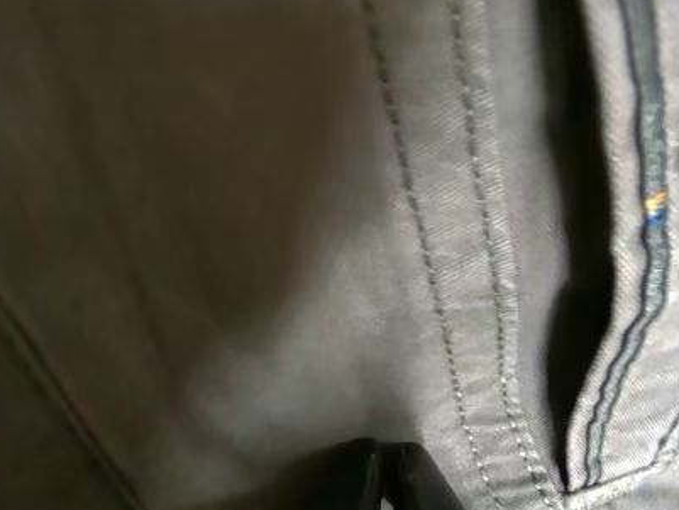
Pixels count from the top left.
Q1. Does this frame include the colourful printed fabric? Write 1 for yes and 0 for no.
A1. 0

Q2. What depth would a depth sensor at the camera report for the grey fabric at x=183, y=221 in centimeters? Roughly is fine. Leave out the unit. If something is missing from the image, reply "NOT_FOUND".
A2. 8

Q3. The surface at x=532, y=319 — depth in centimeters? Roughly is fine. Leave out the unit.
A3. 10

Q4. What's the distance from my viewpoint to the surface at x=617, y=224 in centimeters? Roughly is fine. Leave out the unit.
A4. 9

